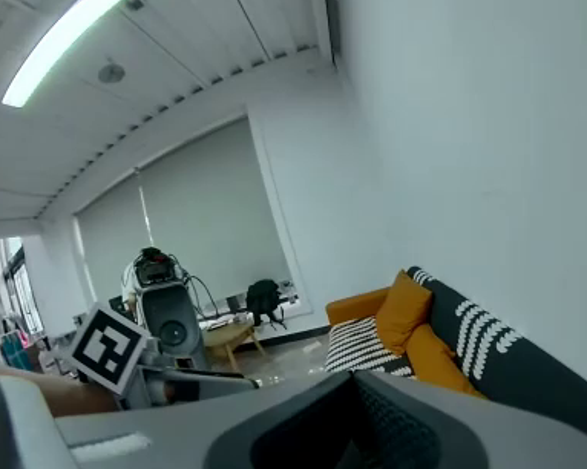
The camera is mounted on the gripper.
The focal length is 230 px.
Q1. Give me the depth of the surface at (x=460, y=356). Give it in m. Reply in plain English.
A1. The distance from the camera to the surface at (x=460, y=356) is 0.565 metres.

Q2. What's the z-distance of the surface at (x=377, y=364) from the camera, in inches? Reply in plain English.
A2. The depth of the surface at (x=377, y=364) is 36.0 inches.

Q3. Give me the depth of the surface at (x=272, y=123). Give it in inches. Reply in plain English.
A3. Measured from the camera, the surface at (x=272, y=123) is 91.0 inches away.

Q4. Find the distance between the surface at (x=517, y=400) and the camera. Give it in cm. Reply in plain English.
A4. Relative to the camera, the surface at (x=517, y=400) sits at a depth of 28.0 centimetres.

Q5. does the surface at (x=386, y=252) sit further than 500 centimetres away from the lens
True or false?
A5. false

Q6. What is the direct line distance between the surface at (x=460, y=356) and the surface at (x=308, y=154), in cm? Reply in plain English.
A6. The actual distance between the surface at (x=460, y=356) and the surface at (x=308, y=154) is close to 207.1 centimetres.

